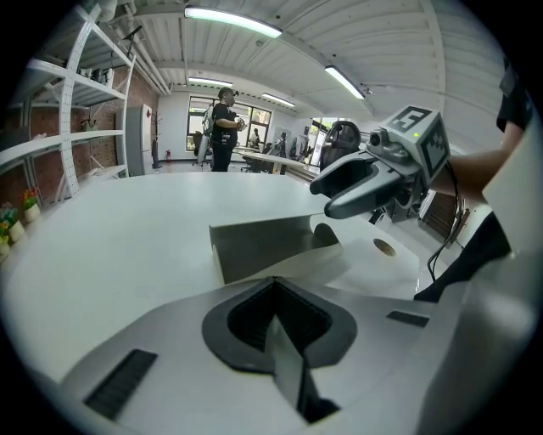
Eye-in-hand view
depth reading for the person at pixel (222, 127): 1526mm
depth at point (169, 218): 184mm
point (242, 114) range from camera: 4346mm
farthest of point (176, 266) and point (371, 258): point (371, 258)
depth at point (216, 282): 116mm
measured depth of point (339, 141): 667mm
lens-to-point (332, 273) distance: 152mm
